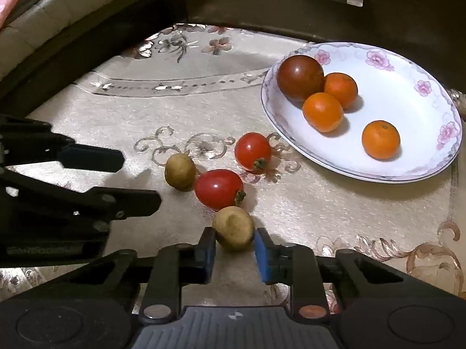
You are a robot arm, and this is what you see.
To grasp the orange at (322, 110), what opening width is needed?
3 centimetres.

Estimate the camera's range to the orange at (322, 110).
20 centimetres.

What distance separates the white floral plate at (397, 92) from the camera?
22 centimetres.

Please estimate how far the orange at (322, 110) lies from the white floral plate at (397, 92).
10 centimetres.

